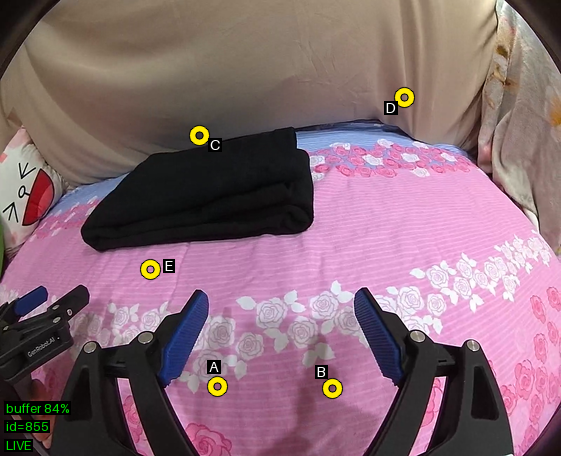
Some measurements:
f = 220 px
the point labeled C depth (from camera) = 38.5 cm
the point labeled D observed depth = 32.1 cm
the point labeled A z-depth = 10.9 cm
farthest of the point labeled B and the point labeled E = The point labeled E
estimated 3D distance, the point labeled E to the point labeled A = 13.9 cm
